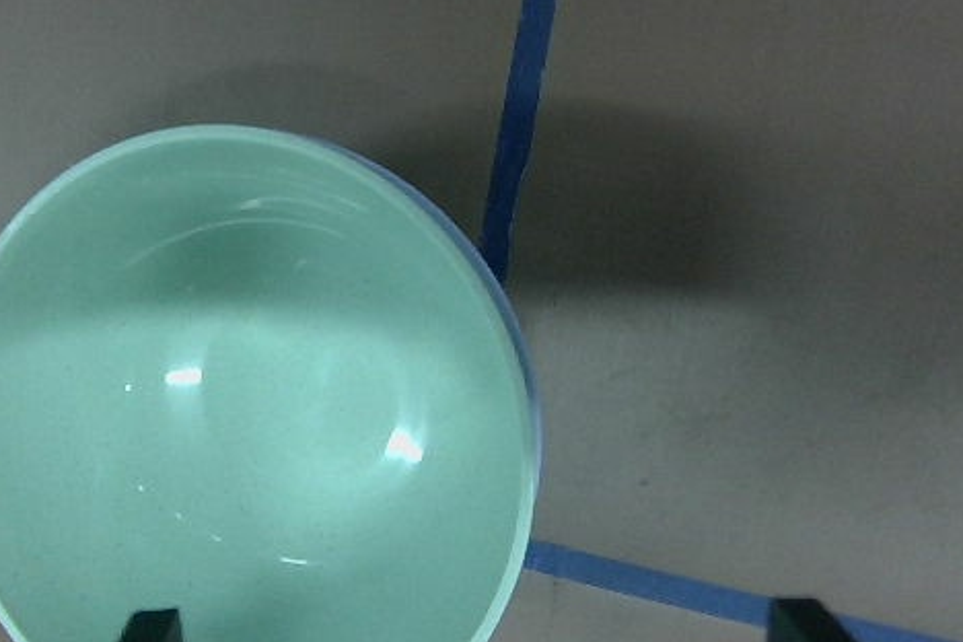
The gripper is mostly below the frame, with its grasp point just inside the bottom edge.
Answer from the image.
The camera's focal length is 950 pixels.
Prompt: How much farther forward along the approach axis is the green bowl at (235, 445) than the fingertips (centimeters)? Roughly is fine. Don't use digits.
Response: thirteen centimetres

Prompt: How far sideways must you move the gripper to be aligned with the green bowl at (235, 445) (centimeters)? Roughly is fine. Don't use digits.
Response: left six centimetres

